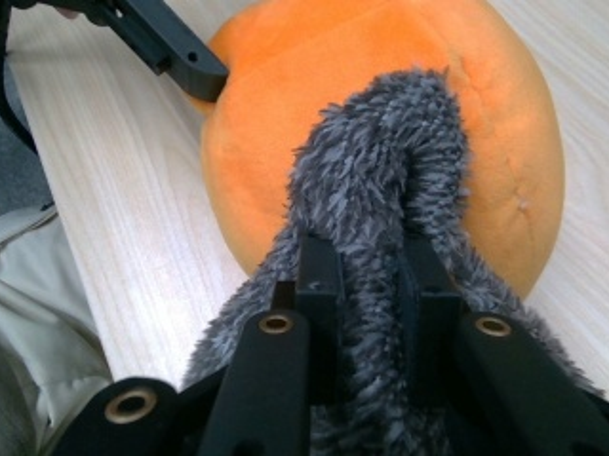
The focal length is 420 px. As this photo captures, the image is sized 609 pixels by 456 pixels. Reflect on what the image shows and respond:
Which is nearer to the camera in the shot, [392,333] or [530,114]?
[392,333]

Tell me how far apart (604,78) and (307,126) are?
0.679 feet

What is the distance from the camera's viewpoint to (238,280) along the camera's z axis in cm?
20.3

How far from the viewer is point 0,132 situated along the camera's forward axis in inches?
46.46

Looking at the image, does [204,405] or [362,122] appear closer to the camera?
[204,405]

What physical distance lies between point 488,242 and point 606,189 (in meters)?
0.126

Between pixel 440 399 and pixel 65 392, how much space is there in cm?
29.2

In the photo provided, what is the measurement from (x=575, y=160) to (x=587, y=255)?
0.176 ft

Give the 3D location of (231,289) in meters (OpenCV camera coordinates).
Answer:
(-0.035, 0.030, 0.202)

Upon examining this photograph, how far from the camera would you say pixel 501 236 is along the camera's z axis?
0.123 meters

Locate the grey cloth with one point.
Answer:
(381, 179)

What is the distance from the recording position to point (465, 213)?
0.117m

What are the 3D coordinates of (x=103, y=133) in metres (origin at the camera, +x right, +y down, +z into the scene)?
(-0.122, -0.057, 0.255)

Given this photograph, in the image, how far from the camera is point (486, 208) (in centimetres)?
11.8

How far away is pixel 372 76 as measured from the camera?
0.397 ft

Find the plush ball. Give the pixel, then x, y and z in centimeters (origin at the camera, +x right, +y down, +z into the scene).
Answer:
(505, 114), at (6.4, -3.6, 12.8)

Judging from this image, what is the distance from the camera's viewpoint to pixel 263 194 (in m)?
0.130

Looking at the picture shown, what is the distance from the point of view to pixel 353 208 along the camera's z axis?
0.092m
